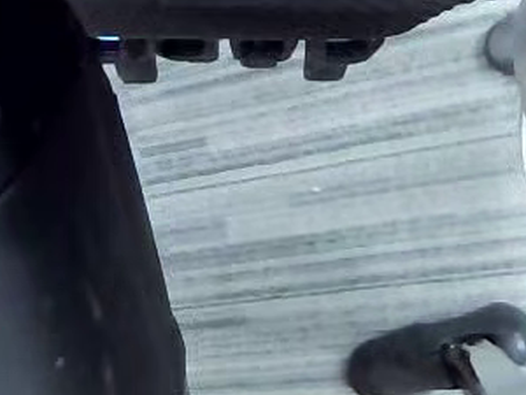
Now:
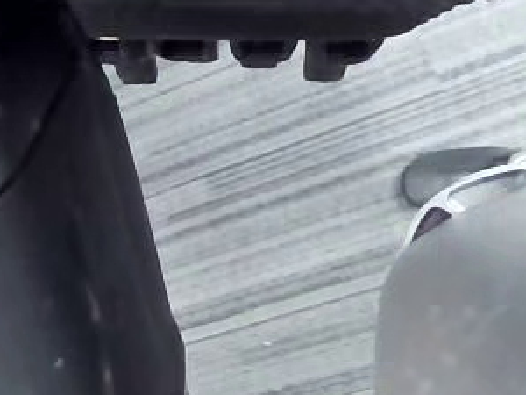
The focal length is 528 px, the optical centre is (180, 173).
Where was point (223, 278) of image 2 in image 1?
[280, 123]
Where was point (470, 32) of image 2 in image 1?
out of view
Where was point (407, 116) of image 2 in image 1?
out of view
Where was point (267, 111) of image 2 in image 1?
out of view
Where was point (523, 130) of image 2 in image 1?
out of view
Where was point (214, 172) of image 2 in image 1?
hidden
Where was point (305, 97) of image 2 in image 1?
out of view
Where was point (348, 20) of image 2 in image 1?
on the gripper
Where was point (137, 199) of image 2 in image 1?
on the gripper
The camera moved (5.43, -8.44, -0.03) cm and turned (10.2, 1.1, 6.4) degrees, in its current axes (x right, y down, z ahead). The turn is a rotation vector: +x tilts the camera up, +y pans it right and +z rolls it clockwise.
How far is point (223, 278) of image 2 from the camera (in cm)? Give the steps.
Match in image 1: (280, 123)
Lens distortion: small
With the camera's turn undone = (280, 123) rotated by (-10.2, -1.1, -6.4) degrees = (268, 207)
Parallax in y = 207 - 278 = -71 px
Pixels from centre = 207 - 173 = 34 px
Depth = (focal length · move down - pixels from centre · move ahead) / parallax = (528 · (-8.44) - 34 · (-0.03)) / (-71) = (-4456.32 - (-1.02)) / (-71) = -4455.3 / (-71) = 62.8 cm
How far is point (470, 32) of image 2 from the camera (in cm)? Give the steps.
Match in image 1: out of view, so can't triangulate
Depth ≈ 57.1 cm
